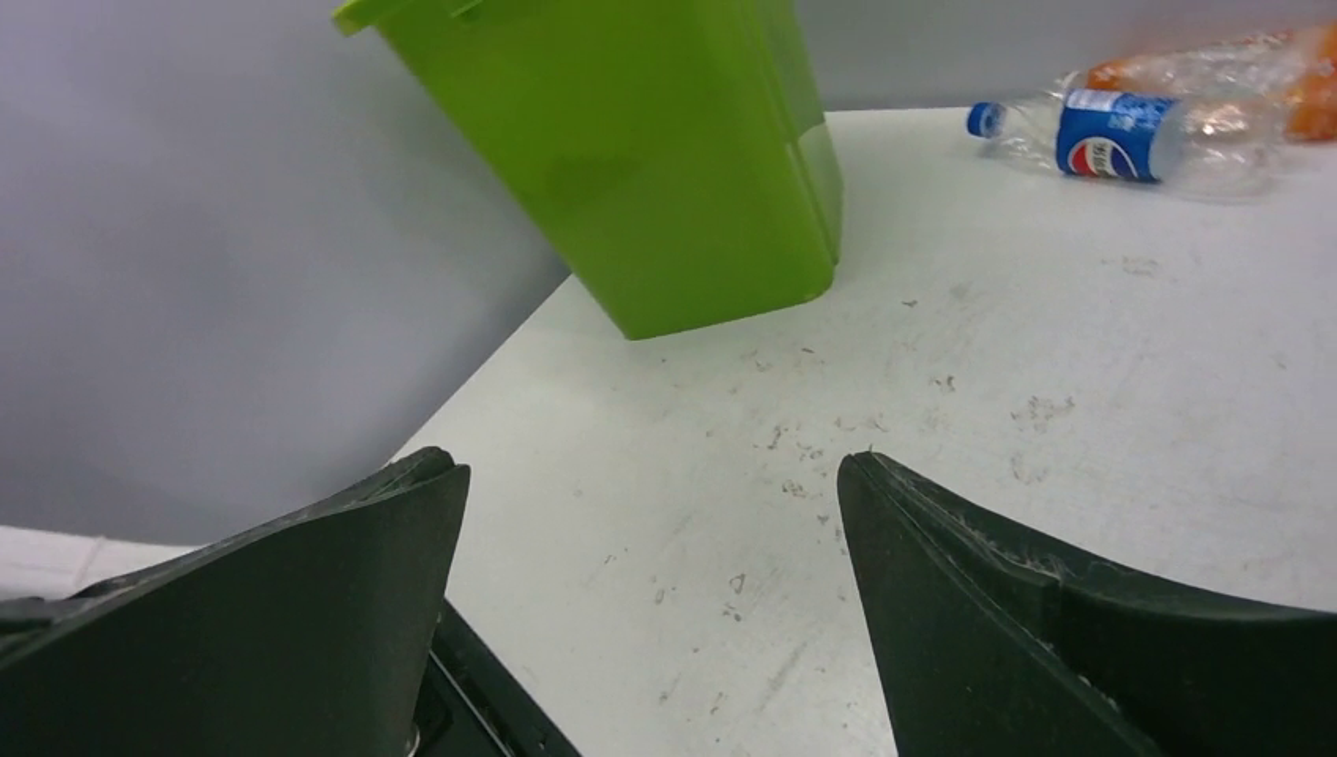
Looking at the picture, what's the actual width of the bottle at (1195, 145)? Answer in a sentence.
I'd estimate 2.5 inches.
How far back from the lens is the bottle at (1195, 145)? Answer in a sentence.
It's roughly 19.8 inches from the lens.
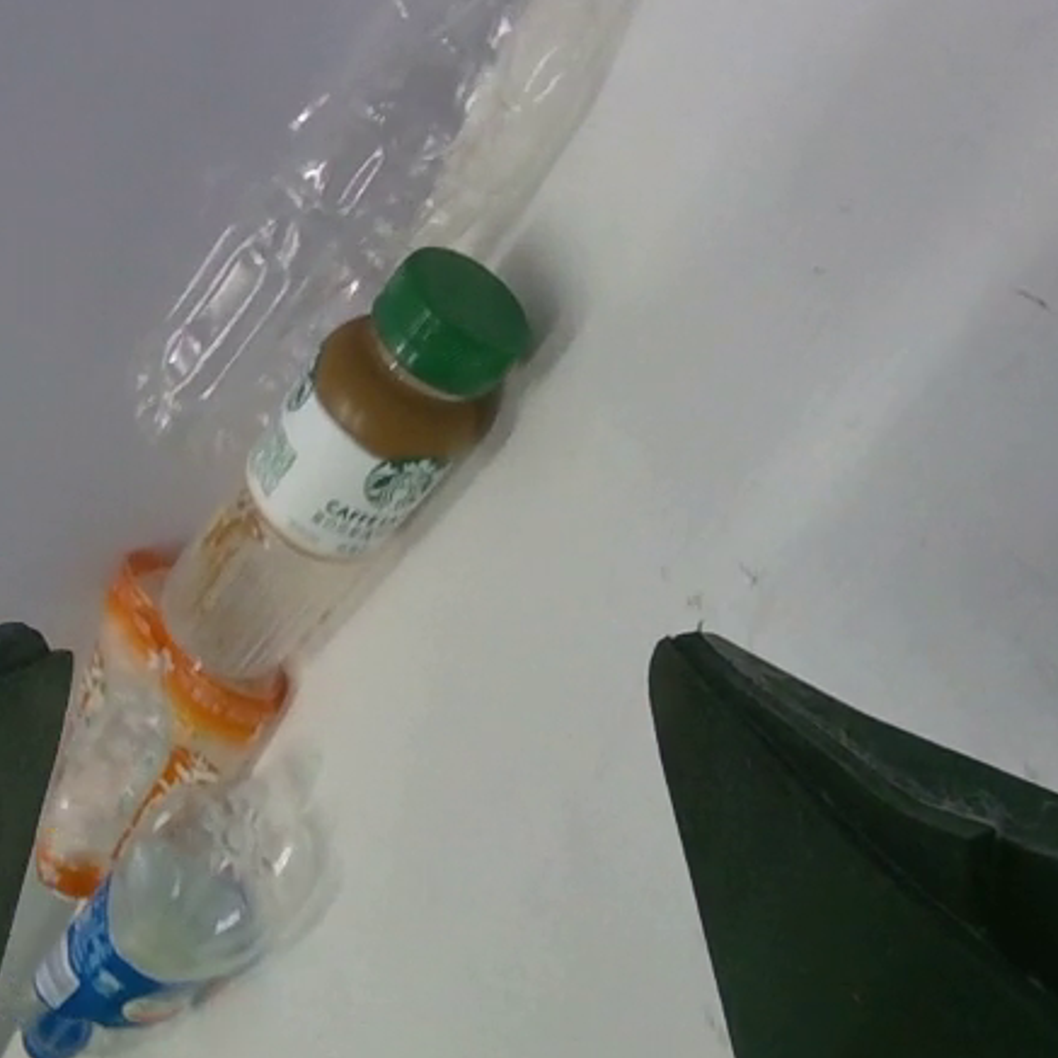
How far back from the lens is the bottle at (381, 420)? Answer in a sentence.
It's roughly 11.3 inches from the lens.
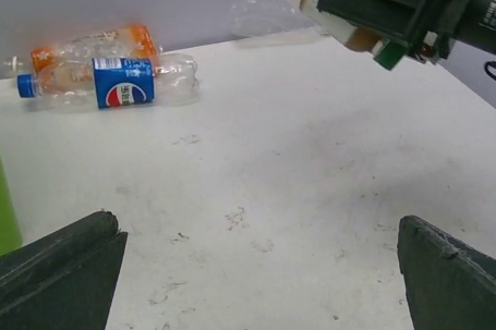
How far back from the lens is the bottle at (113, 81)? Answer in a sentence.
It's roughly 24.5 inches from the lens.
